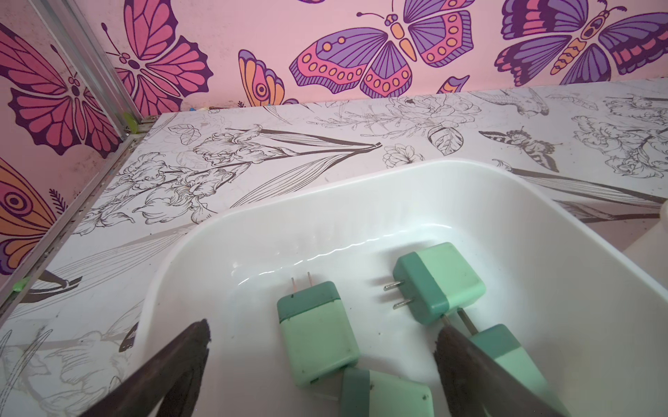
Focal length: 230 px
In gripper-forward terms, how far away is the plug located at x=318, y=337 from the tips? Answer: about 0.028 m
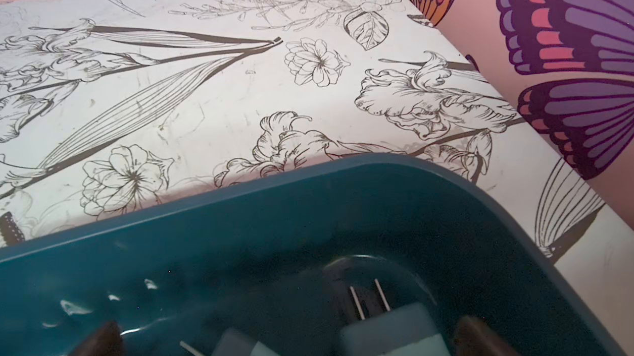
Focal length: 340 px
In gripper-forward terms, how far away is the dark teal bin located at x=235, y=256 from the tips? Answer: about 0.059 m
